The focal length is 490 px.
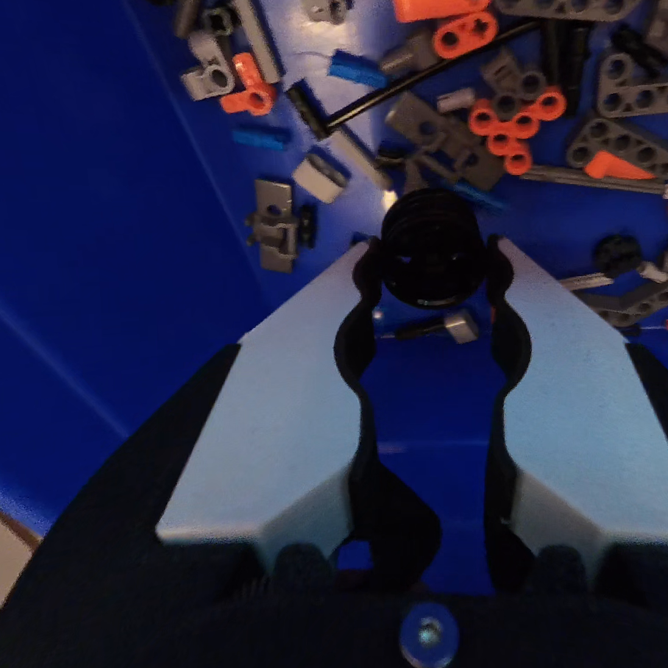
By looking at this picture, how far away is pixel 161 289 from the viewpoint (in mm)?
152

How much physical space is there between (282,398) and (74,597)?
0.113ft

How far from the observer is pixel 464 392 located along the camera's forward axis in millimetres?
182

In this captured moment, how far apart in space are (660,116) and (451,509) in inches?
5.29

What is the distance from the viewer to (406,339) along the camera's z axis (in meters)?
0.20

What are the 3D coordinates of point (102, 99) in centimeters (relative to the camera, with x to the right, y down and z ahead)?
(-5.4, -5.8, 13.0)

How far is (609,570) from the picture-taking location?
59 millimetres

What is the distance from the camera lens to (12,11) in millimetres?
109

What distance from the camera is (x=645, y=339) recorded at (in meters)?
0.17

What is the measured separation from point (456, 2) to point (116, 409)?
13.1cm

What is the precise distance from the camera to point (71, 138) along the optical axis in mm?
124

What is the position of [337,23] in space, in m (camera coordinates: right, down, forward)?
(0.002, -0.076, 0.116)

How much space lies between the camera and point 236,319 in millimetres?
186

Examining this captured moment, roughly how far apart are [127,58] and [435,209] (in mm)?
89

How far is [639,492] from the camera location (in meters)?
0.06

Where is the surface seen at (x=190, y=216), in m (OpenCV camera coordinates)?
(-0.042, -0.037, 0.161)
